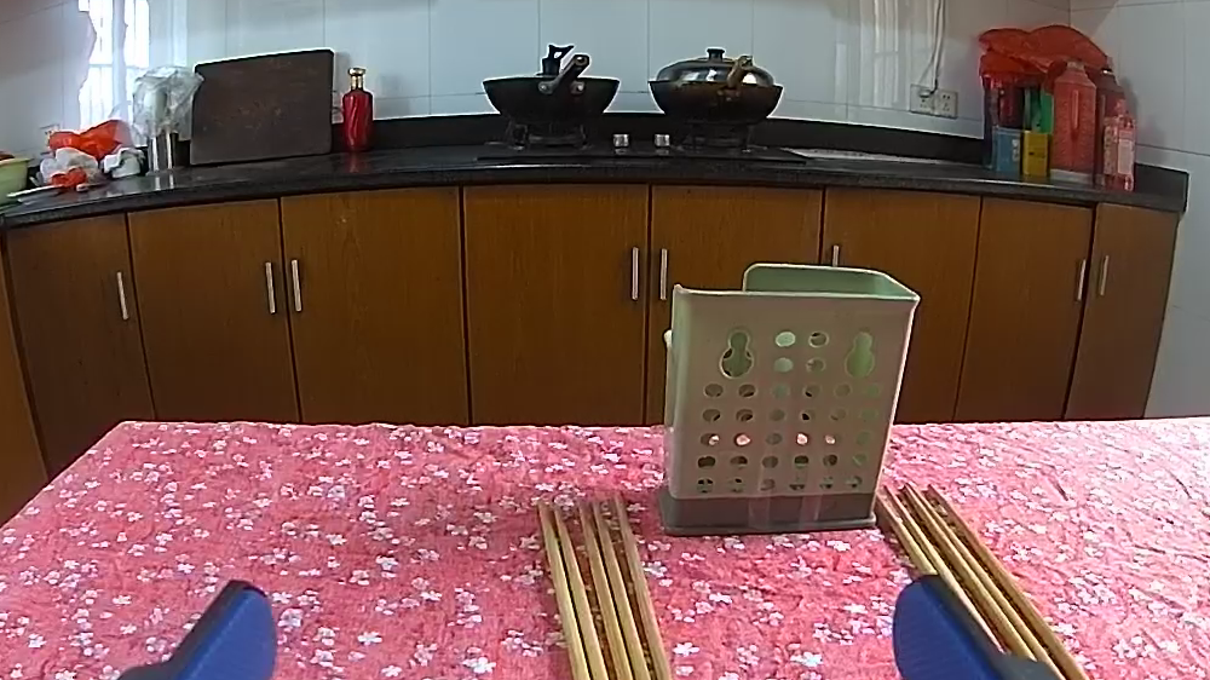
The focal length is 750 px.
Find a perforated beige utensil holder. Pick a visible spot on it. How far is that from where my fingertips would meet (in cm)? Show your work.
Where the fingertips would meet: pixel (587, 576), depth ≈ 13.1 cm
Perforated beige utensil holder: pixel (783, 370), depth ≈ 38.6 cm
Ahead = object depth - fingertip depth = 38.6 - 13.1 = 25.5 cm
Right of the fingertips ≈ 10.3 cm
Down from the fingertips ≈ -4.1 cm
Straight-line distance = sqrt(ahead^2 + right^2 + down^2) = sqrt(25.5^2 + 10.3^2 + (-4.1)^2) = 27.8 cm
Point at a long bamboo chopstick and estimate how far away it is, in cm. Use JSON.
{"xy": [568, 610], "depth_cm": 34.6}
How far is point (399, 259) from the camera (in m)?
1.476
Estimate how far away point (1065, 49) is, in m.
1.755
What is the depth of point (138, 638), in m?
0.304
